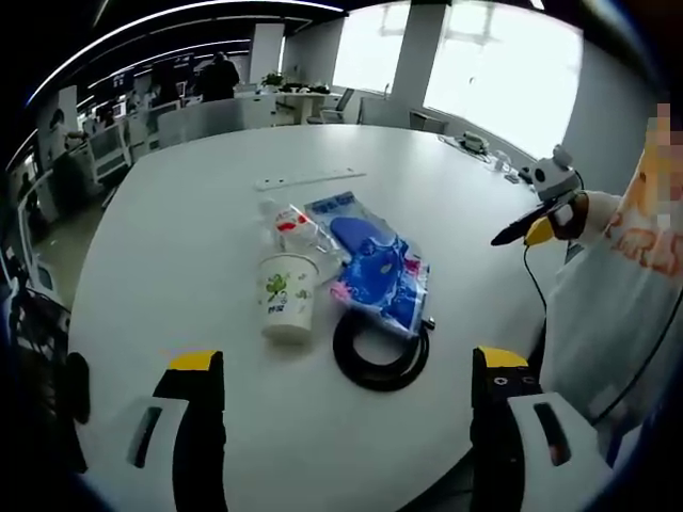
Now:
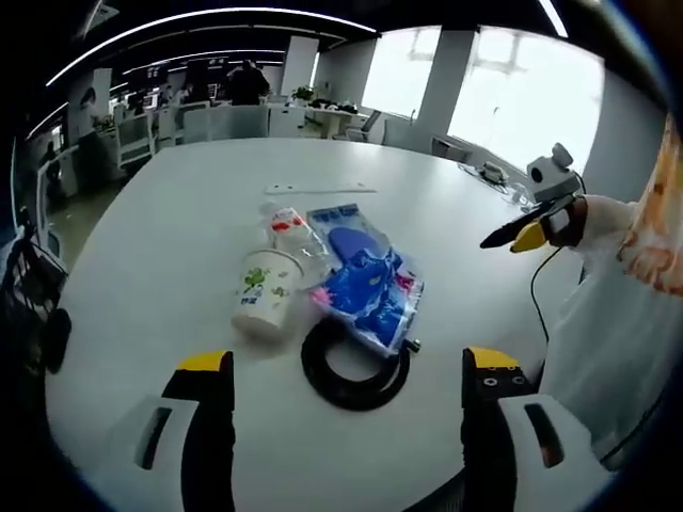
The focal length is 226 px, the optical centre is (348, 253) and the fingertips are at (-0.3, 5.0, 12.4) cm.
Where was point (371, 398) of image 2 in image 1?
[400, 377]
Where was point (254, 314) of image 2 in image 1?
[284, 321]
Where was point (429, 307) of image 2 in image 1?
[436, 285]
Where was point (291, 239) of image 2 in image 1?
[299, 238]
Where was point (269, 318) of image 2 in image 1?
[298, 322]
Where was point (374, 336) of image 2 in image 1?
[396, 322]
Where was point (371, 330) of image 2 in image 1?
[393, 316]
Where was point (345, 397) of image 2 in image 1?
[376, 380]
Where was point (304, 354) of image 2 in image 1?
[335, 347]
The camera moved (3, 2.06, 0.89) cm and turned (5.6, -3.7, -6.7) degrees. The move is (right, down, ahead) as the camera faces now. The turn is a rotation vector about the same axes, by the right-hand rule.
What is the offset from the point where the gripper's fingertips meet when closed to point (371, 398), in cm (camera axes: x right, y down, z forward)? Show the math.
Match in image 1: (400, 377)
Lens distortion: too large to triangulate
Estimated depth ≈ 18.2 cm
Right of the camera ≈ 2.3 cm
Down from the camera ≈ 13.8 cm
Offset = (right, down, depth) − fingertips = (2.3, 13.8, 18.2) − (-0.3, 5.0, 12.4) = (2.6, 8.8, 5.8) cm
Between the fingers? no
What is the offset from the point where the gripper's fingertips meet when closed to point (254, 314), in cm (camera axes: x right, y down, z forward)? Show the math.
Match in image 1: (284, 321)
Lens distortion: too large to triangulate
Estimated depth ≈ 18.3 cm
Right of the camera ≈ -8.3 cm
Down from the camera ≈ 5.4 cm
Offset = (right, down, depth) − fingertips = (-8.3, 5.4, 18.3) − (-0.3, 5.0, 12.4) = (-8.0, 0.4, 5.9) cm
Between the fingers? no
